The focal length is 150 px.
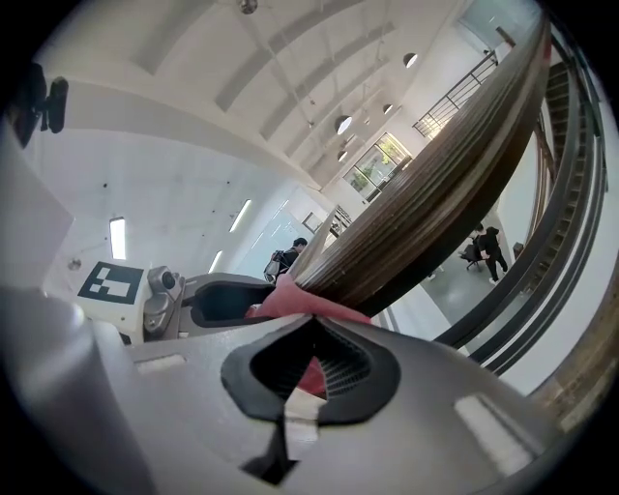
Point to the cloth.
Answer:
[296, 302]

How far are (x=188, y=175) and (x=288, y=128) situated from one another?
250.2cm

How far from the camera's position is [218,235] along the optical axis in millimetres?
4047

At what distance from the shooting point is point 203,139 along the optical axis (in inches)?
28.13

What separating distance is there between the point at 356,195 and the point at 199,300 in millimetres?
6539

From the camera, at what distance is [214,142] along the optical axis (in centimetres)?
80.5

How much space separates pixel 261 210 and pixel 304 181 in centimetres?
175.4

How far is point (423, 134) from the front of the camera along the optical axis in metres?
4.453

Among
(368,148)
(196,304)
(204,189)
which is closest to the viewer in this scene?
(196,304)

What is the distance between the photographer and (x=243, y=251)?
4863 mm

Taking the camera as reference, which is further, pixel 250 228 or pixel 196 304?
pixel 250 228

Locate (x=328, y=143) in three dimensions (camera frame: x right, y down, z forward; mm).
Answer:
(492, -3797, 4804)

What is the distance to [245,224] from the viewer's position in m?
4.425

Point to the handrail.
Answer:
(455, 184)

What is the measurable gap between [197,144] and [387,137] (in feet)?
23.034

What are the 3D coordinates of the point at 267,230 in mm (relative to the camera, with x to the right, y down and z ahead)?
(-1492, -461, 4440)

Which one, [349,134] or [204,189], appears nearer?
[204,189]

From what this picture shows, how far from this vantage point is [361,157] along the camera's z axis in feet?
18.084

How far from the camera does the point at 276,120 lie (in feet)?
8.455
